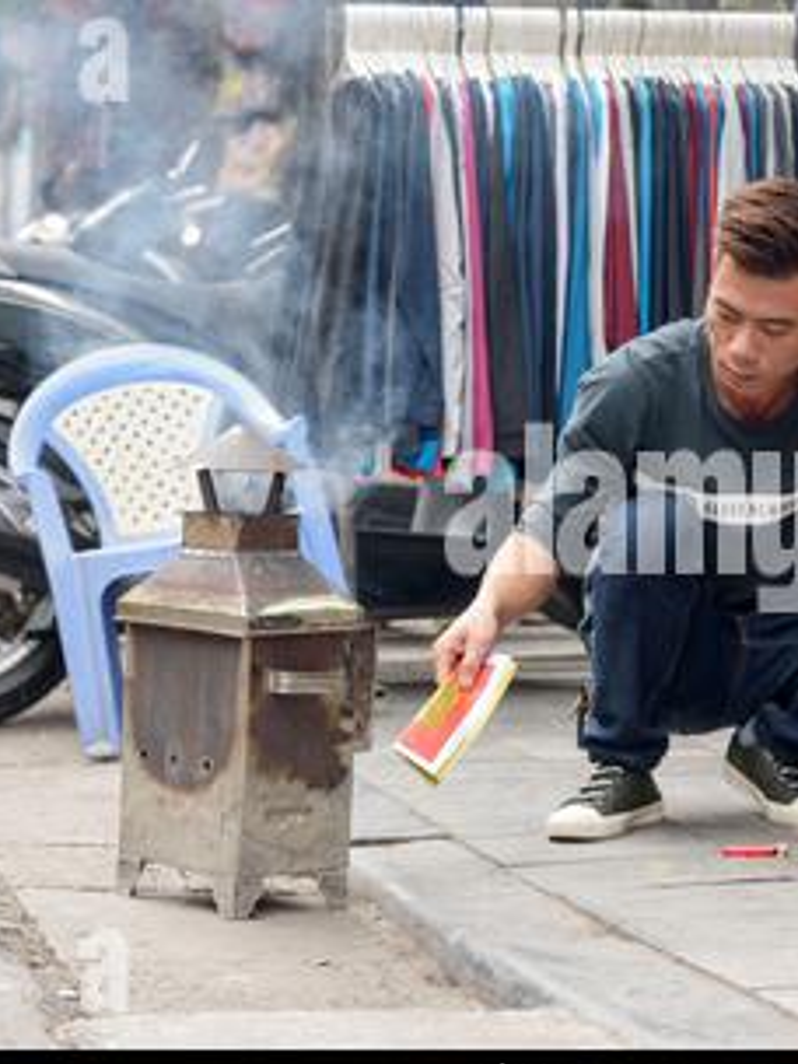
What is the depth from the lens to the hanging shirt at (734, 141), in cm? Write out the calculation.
Edge pixels: (724, 87), (724, 207)
Real size across the line of sight ≈ 33.4 cm
Size in the image = 207 - 87 = 120 px
Focal length ≈ 5410 px
Distance = focal length * real size / size in the image = 5410 * 33.4 / 120 = 1505.8 cm
